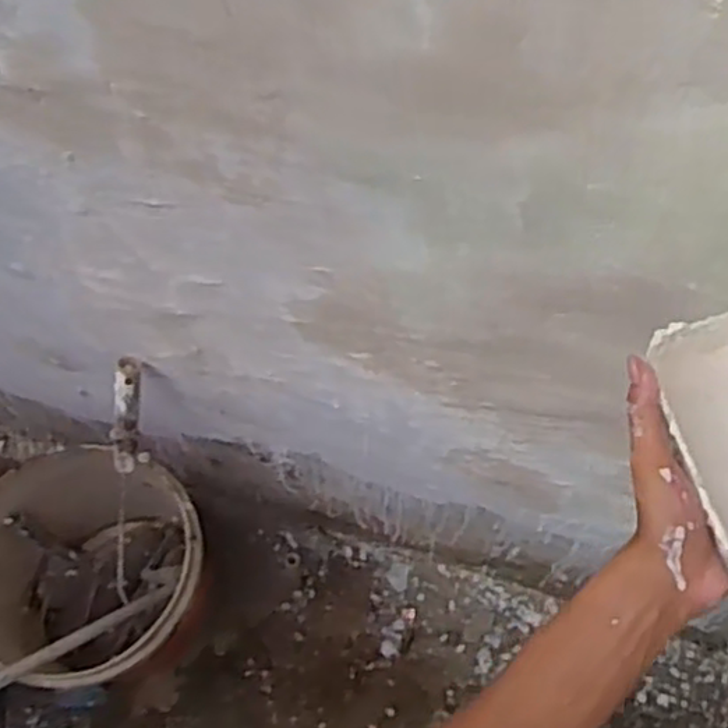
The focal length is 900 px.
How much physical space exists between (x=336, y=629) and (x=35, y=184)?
1.02 metres

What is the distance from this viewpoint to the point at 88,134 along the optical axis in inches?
29.30

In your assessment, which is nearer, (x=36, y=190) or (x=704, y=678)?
(x=36, y=190)

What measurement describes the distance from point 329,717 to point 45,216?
101.5 cm

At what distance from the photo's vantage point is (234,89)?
618mm

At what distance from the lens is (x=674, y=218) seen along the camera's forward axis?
0.60 metres

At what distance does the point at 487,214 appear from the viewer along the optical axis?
65.6 cm

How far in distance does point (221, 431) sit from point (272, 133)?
0.73m

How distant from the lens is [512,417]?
0.99 m

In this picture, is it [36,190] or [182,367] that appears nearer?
[36,190]

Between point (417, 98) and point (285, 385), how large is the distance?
56.6cm

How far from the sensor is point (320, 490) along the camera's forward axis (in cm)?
144.8

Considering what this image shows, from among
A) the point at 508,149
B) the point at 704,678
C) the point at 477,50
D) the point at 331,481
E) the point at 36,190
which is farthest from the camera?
the point at 704,678

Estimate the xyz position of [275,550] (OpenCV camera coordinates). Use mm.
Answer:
(-159, 340, 1653)

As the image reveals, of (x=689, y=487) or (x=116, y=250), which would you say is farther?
(x=116, y=250)

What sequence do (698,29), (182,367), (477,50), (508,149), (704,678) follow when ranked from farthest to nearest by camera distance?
(704,678)
(182,367)
(508,149)
(477,50)
(698,29)

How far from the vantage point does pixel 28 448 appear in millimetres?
1770

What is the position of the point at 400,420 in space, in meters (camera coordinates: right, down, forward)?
(0.048, 0.071, 1.120)

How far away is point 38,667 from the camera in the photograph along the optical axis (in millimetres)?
1217

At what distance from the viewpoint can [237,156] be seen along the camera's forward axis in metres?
0.71

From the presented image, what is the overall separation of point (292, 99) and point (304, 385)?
0.51 meters

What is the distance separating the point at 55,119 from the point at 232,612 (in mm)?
1067

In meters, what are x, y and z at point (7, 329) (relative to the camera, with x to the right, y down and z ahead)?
(-0.467, -0.045, 1.223)
